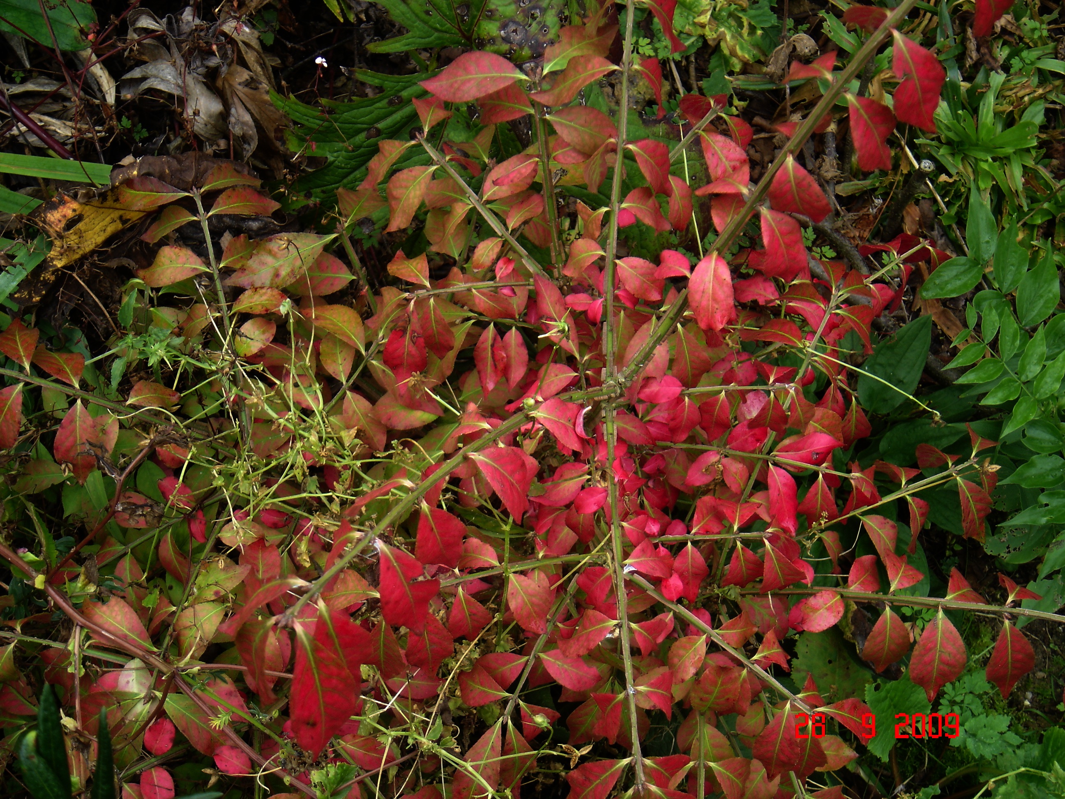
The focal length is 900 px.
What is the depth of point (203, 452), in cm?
65.8
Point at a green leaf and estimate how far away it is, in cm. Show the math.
Location: (51, 735)
Endpoints: (45, 684), (64, 784)
Apparent size = sqrt((64 - 45)^2 + (784 - 684)^2) = 102 px
True size ≈ 5.0 cm
Depth = focal length * true size / apparent size = 900 * 5.0 / 102 = 44.1 cm
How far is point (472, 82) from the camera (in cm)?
48.5
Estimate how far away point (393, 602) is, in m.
0.441
